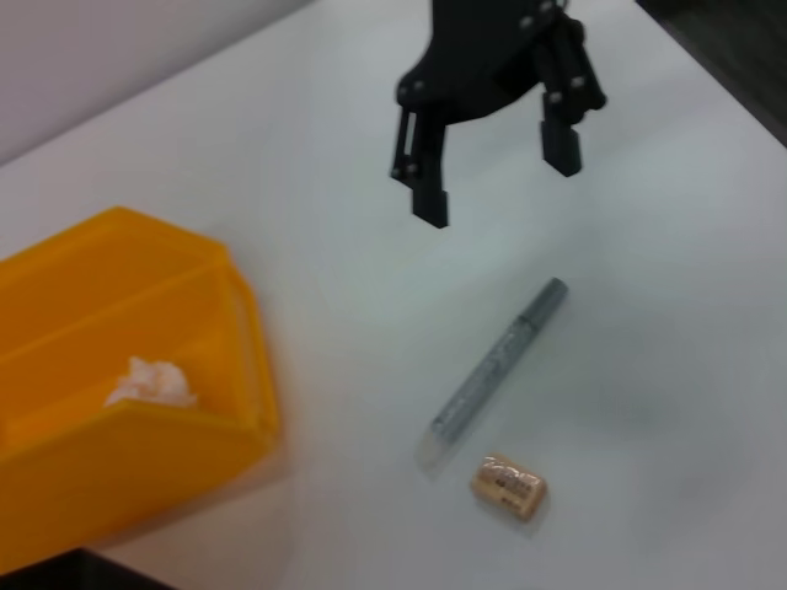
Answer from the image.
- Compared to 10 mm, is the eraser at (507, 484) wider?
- Yep
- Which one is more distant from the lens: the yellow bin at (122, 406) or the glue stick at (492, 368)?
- The glue stick
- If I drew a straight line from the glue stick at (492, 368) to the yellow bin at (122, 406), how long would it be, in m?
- 0.19 m
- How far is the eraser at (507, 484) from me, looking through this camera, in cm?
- 38 cm
